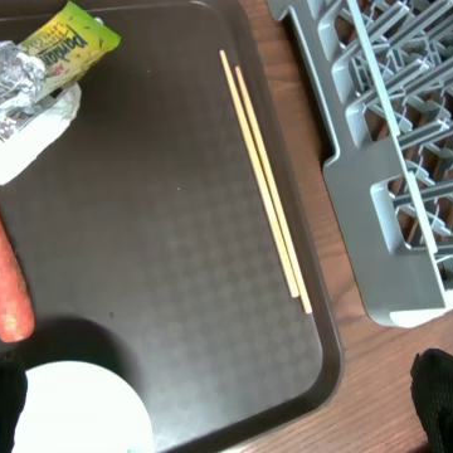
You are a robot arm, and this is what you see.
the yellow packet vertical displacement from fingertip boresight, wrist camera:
Up 2.5 in.
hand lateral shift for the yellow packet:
Left 4.7 in.
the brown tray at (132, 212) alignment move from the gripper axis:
Left 3.0 in; down 2.8 in.
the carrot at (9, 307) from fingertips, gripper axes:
Left 5.9 in; down 4.2 in; forward 6.5 in.
